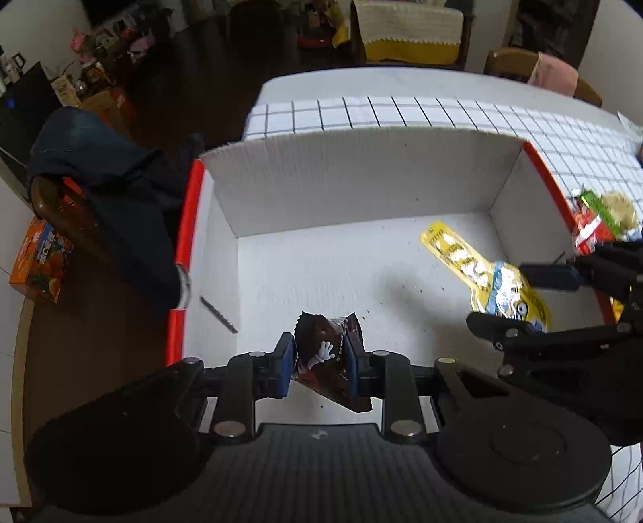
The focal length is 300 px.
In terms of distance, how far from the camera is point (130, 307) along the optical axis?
1.081m

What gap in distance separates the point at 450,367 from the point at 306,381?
0.075 metres

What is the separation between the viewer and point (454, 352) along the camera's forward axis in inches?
9.03

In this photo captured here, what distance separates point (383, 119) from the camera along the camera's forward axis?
0.375 meters

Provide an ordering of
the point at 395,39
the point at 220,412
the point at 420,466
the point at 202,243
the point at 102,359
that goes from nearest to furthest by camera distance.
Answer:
the point at 420,466 < the point at 220,412 < the point at 202,243 < the point at 102,359 < the point at 395,39

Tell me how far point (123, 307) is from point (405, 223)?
122.7cm

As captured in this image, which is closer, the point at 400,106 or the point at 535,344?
the point at 535,344

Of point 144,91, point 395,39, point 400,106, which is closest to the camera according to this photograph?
point 400,106

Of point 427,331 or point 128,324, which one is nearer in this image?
point 427,331

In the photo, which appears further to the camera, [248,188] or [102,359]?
[102,359]

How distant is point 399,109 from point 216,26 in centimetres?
393.5

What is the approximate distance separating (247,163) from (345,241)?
11.8 centimetres

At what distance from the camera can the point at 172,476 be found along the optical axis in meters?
0.042

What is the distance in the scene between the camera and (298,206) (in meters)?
0.265

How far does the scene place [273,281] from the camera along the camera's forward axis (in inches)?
10.64

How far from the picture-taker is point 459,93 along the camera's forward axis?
0.415 m

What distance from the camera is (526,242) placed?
0.747 feet

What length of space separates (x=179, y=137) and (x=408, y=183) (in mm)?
1743

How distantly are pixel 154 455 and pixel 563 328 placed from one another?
268 millimetres

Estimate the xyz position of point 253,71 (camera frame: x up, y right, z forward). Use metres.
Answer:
(1.481, -0.482, 1.880)

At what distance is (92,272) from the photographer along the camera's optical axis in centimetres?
118.3

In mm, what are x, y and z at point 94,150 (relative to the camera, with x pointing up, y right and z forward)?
(258, -487, 487)

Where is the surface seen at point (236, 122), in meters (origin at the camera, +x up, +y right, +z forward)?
(0.848, -0.466, 1.557)
